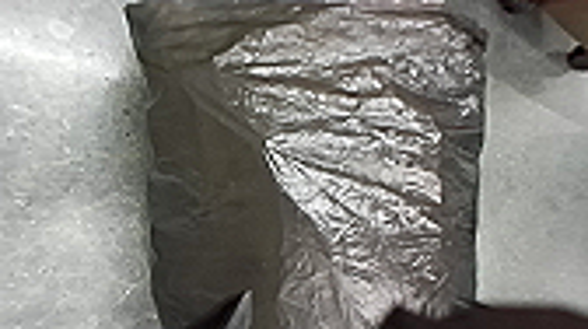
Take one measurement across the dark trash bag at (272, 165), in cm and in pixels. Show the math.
True size ~ 23.6 cm
Edges: (154, 167), (476, 163)
Size in the image = sqrt((476 - 154)**2 + (167 - 163)**2) = 322 px
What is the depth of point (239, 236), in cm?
19.9
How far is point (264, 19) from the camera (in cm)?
19.8
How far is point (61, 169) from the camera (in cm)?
28.6
